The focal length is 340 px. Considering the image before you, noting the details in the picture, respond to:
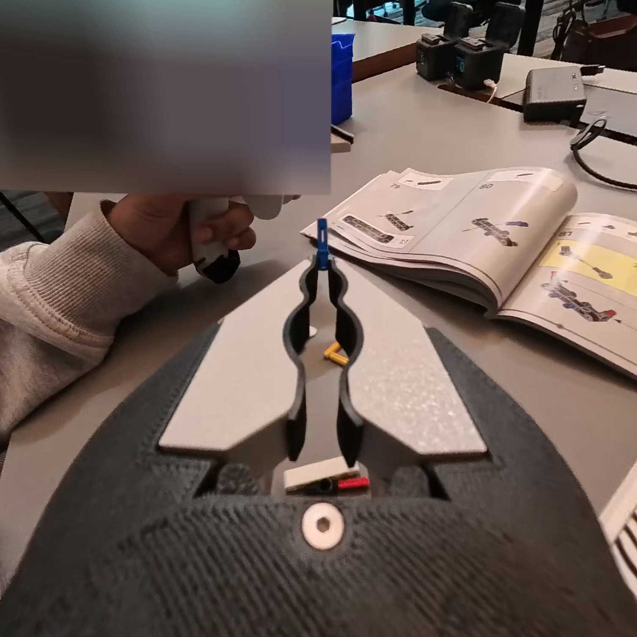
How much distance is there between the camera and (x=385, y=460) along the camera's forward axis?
72 mm

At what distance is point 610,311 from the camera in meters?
0.20

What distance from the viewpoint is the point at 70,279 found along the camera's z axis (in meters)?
0.23

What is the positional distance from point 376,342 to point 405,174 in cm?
31.2

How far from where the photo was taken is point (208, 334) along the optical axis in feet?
0.30

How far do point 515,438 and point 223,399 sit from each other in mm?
60

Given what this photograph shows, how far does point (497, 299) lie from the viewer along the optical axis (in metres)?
0.21

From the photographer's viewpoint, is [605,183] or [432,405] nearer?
[432,405]

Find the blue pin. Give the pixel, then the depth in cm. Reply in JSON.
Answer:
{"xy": [321, 244], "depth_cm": 15.1}

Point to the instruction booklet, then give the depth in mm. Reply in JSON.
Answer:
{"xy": [526, 262], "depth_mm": 222}

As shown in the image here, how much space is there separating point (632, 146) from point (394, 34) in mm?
625

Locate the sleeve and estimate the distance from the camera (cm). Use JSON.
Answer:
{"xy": [19, 305], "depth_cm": 22.6}

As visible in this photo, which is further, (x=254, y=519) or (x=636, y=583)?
(x=636, y=583)

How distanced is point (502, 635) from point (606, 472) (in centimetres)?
16.4

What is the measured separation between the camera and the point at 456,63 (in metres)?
0.50

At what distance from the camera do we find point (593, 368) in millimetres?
191

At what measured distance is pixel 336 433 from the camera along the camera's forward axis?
0.20 meters

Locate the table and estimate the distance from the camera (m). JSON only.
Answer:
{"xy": [424, 143], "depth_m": 0.403}

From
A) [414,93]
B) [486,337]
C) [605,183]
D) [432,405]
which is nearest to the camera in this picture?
[432,405]

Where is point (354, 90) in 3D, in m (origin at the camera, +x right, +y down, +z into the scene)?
(0.065, -0.410, 0.577)

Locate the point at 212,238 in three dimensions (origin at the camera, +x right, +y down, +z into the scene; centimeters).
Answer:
(-7.9, -6.1, 25.2)
